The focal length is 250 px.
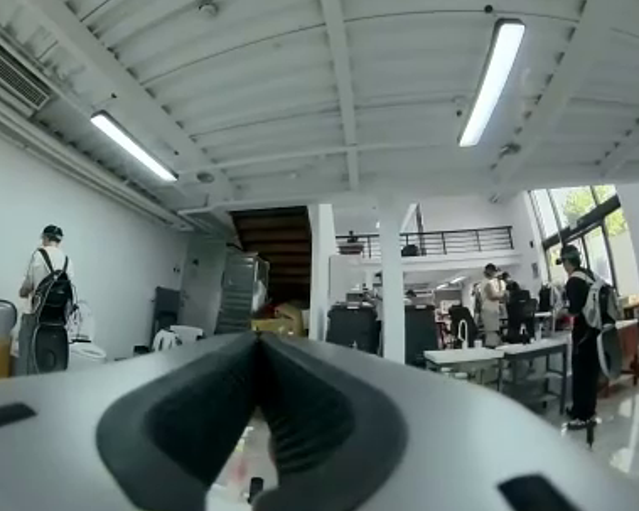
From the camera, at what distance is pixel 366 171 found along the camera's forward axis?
3.307 meters

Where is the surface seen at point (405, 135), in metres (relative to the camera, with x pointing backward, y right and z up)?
(-2.577, 0.973, 1.247)

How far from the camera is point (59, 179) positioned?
2.062 m

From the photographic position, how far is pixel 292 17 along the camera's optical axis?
1244 mm

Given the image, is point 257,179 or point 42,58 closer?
point 42,58

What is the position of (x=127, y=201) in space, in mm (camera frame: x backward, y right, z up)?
(-3105, -2898, 745)

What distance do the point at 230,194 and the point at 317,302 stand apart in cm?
200.9

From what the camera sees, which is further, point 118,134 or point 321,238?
point 321,238

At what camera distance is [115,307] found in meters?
3.157

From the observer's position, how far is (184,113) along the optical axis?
2009 mm

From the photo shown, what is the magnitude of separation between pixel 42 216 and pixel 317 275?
3.640 metres

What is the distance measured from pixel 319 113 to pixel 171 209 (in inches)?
123.38

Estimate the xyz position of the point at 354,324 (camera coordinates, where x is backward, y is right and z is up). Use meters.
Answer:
(-3.323, 0.458, -0.876)

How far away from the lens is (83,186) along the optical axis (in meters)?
2.434

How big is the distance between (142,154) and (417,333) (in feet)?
12.318

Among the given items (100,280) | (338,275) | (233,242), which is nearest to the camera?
(100,280)

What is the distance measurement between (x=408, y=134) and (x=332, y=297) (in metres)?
2.988

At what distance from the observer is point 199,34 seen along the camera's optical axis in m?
1.244

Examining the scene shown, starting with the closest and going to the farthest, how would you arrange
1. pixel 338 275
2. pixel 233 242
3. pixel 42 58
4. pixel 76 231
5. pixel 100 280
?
pixel 42 58 → pixel 76 231 → pixel 100 280 → pixel 338 275 → pixel 233 242

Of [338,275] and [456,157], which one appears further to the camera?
[338,275]

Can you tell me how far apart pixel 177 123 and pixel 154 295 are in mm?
3256

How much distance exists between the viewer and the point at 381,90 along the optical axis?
6.410 ft

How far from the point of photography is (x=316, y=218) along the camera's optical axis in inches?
146.95
